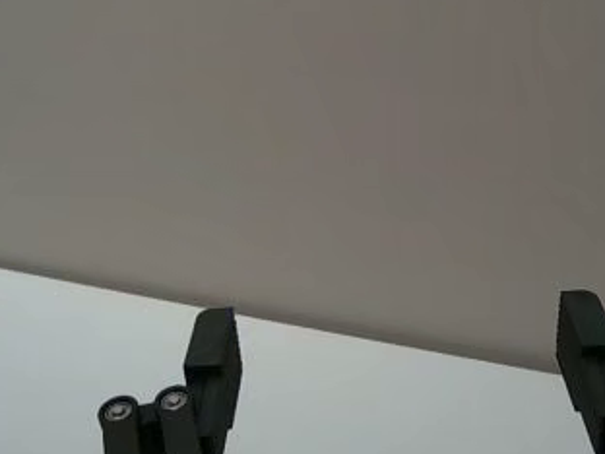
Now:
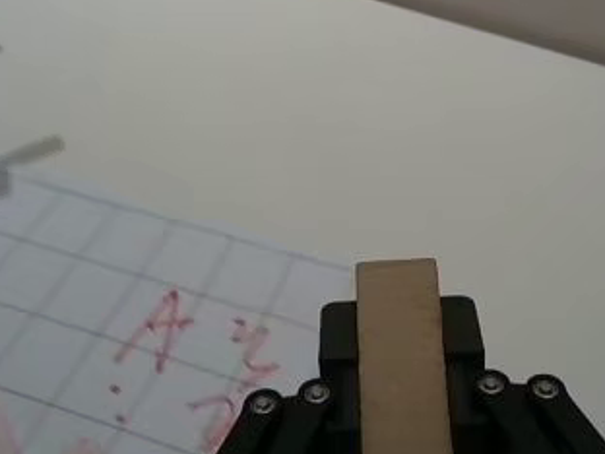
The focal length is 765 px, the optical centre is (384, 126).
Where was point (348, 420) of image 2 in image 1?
moved
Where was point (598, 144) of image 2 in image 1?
[508, 452]
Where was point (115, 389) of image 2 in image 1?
out of view
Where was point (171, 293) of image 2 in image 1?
out of view
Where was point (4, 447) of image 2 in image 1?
out of view
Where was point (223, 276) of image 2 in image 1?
out of view
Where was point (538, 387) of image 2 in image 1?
on the gripper
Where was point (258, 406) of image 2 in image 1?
on the gripper
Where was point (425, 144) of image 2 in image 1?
out of view
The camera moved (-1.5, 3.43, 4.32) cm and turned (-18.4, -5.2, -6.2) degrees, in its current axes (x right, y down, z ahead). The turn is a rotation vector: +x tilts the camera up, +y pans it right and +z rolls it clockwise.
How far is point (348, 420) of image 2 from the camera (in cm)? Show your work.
Same point in image 1: it moved, so can't triangulate
Depth by eye ≈ 14.1 cm
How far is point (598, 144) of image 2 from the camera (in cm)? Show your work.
Same point in image 1: (508, 452)
Lens distortion: small
With the camera's turn undone = (508, 452) rotated by (18.4, 5.2, 6.2) degrees = (547, 206)
Disparity in y = 206 − 144 = 62 px
Pixels from centre = 206 − 126 = 80 px
Depth = (focal length × move down − pixels from centre × move ahead) / disparity = (765 × 3.43 − 80 × 4.32) / 62 = (2623.95 − 345.6) / 62 = 2278.35 / 62 = 36.7 cm
